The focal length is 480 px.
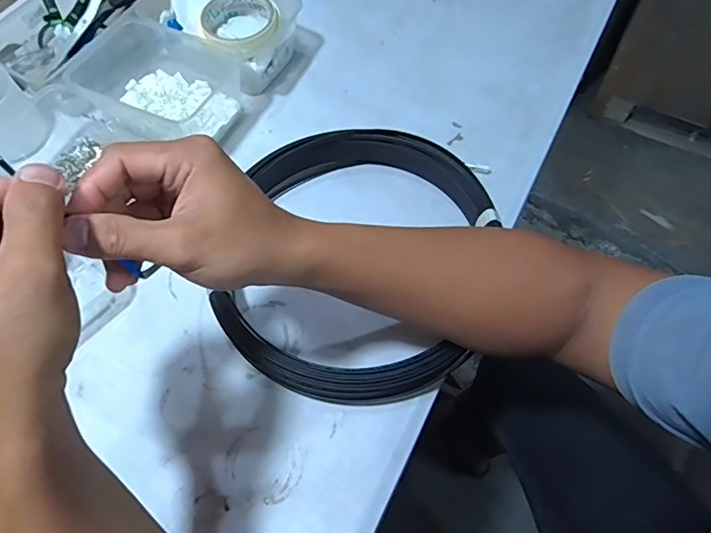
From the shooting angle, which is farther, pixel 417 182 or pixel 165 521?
pixel 417 182

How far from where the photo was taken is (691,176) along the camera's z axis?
54.20 inches

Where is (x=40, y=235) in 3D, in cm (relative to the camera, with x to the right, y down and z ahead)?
(-13.5, -1.3, 20.6)

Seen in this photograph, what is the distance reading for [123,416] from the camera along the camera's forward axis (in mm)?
420

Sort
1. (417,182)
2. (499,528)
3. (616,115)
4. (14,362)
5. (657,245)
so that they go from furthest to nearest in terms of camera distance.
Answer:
(616,115)
(657,245)
(499,528)
(417,182)
(14,362)

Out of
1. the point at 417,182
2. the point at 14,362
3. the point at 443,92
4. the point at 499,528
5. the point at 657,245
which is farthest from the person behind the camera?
the point at 657,245

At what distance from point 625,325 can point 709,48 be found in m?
1.22

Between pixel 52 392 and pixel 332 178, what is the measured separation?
386 mm

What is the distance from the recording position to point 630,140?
143.7 centimetres

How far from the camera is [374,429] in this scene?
40.8cm

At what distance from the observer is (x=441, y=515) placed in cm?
98.2

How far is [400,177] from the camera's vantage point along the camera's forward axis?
532 millimetres

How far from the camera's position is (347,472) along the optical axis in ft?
1.28

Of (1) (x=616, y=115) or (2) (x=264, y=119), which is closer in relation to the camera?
(2) (x=264, y=119)

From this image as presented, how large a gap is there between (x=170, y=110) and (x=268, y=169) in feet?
0.50

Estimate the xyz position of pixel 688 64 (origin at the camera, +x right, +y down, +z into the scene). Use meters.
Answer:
(0.845, -0.514, 1.220)

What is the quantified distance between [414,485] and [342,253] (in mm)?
863

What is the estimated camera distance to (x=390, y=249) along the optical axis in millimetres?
321

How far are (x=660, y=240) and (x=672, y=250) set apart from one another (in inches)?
1.47

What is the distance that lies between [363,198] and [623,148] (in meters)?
1.21

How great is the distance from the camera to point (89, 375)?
44.1 centimetres

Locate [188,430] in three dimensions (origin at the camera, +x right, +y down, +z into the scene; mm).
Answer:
(-144, 141, 413)

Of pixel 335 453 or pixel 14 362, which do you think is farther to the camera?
pixel 335 453
